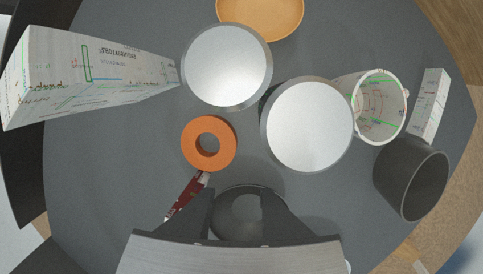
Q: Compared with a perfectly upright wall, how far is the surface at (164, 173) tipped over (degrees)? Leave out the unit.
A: 90
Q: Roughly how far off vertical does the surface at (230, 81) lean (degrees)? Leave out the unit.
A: 90
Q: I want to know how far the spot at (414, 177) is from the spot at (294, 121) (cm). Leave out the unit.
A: 30
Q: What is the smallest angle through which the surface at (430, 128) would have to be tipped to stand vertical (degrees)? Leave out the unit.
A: 90
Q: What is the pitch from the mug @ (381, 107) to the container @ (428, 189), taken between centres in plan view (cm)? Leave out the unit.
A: 15
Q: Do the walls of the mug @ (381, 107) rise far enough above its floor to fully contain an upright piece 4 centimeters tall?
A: Yes
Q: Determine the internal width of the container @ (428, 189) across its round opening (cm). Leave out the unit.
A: 10
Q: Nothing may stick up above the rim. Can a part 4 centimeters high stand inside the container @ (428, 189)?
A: Yes
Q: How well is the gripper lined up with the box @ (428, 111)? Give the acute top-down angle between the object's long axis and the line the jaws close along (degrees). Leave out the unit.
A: 66
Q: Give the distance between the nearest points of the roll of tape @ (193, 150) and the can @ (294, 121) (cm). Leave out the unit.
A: 3
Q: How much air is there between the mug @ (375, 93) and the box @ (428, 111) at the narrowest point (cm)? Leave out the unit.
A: 8
